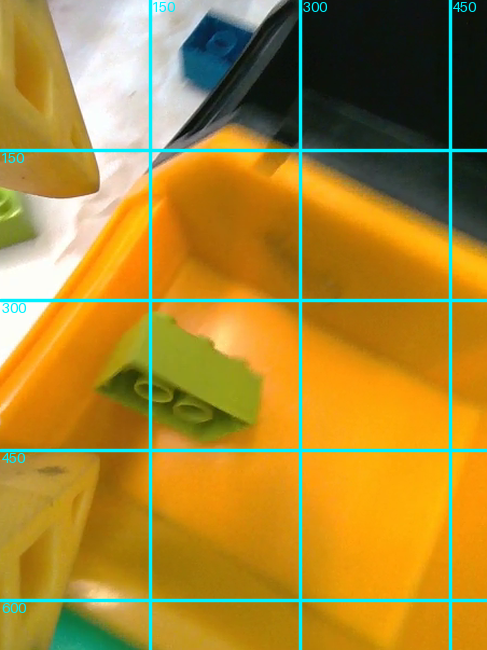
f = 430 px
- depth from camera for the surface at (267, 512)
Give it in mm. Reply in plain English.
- The range from the camera to the surface at (267, 512) is 160 mm.
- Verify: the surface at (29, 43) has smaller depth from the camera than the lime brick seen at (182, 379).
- yep
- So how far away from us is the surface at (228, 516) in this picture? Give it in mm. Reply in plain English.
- The distance between the lens and the surface at (228, 516) is 159 mm.
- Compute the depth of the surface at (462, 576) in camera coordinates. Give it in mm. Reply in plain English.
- Relative to the camera, the surface at (462, 576) sits at a depth of 142 mm.
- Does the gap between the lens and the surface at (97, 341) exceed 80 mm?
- yep
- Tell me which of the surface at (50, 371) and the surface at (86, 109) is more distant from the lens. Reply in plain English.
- Out of the surface at (50, 371) and the surface at (86, 109), the one further from the camera is the surface at (86, 109).
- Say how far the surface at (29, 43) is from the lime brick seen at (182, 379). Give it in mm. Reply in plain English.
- A straight line from the surface at (29, 43) to the lime brick seen at (182, 379) would be 93 mm long.
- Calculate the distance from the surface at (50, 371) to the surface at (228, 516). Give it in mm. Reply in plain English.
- The surface at (50, 371) and the surface at (228, 516) sit about 85 mm from each other.
